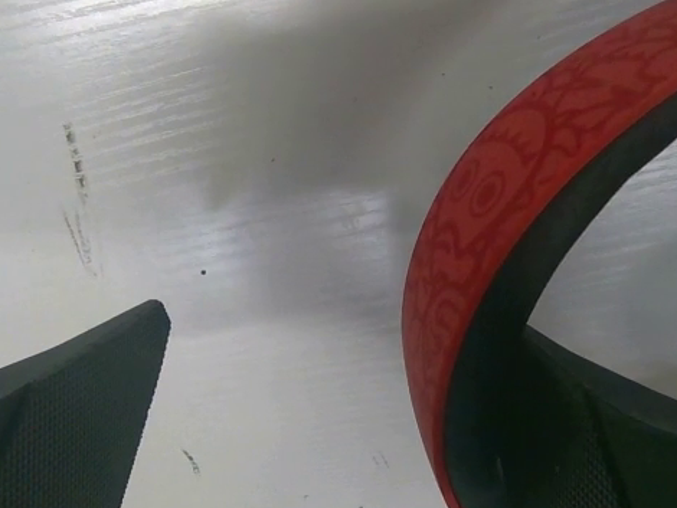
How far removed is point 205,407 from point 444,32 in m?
0.157

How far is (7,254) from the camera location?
18.2cm

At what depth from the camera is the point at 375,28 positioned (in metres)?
0.145

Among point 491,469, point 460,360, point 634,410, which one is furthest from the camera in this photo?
point 491,469

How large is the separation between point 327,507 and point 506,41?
19.9 cm

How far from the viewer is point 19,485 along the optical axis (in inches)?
3.38

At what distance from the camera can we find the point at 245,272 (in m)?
0.184

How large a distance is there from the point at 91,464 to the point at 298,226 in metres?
0.089

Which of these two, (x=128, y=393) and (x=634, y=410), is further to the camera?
(x=128, y=393)

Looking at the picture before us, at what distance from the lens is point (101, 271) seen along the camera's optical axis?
0.606 ft

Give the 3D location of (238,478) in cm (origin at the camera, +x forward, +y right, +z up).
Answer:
(23.6, -4.2, -9.4)

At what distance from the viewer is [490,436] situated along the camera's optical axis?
12.0cm

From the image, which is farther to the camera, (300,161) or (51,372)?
(300,161)

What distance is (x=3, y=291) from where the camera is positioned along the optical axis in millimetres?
189

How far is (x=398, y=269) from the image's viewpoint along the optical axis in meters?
0.182

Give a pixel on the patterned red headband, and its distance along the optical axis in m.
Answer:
(514, 170), 0.102 m

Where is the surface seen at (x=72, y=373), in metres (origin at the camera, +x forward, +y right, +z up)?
(0.101, -0.048, -0.021)

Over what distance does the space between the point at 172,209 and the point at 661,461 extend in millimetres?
143
